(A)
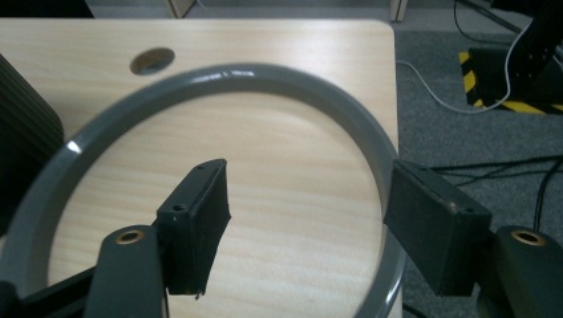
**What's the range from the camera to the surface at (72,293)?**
0.061 m

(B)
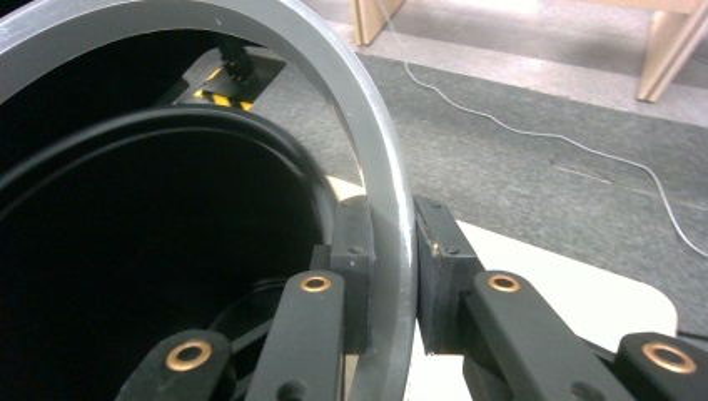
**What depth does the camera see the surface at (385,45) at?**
1.731 m

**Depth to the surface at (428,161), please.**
1.323 m

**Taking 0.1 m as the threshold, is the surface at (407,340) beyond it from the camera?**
No

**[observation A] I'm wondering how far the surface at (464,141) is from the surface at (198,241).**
1.118 m

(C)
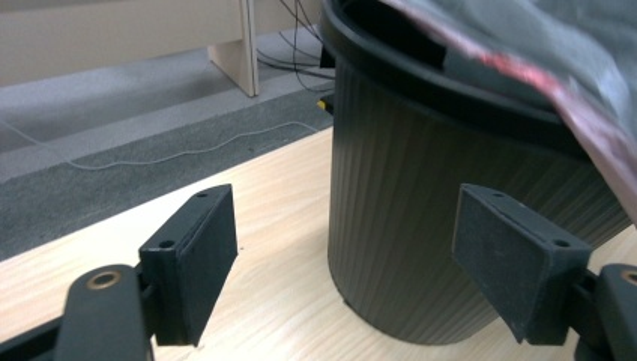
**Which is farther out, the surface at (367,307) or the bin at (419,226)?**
The surface at (367,307)

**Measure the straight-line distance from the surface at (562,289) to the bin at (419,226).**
0.134 m

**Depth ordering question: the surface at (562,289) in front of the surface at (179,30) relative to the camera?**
Yes

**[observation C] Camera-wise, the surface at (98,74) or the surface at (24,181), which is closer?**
The surface at (24,181)

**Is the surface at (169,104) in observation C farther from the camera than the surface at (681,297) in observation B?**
Yes

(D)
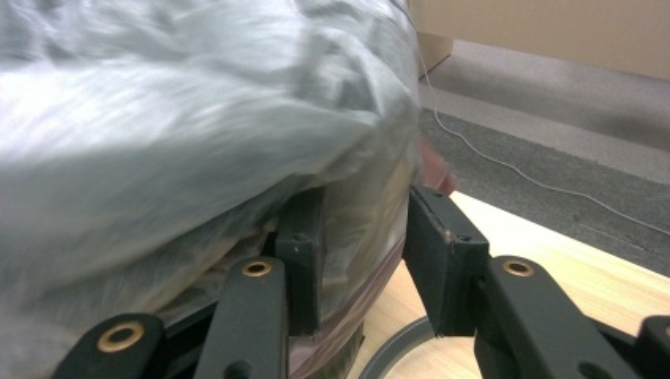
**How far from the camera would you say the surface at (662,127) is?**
1.440 m

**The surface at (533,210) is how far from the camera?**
1.181 m

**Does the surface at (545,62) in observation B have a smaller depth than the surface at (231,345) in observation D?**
No

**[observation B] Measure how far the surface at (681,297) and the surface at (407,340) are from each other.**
1.266 m

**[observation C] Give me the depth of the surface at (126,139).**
1.481 m

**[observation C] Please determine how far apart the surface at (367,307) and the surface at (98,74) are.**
2.189 m

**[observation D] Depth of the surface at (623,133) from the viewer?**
1.433 m

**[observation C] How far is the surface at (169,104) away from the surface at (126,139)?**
0.327 m

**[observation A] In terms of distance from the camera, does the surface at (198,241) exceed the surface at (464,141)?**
No

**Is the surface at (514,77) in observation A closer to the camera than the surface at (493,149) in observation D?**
Yes

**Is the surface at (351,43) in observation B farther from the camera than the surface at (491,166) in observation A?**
Yes

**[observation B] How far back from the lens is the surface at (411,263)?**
0.086 m

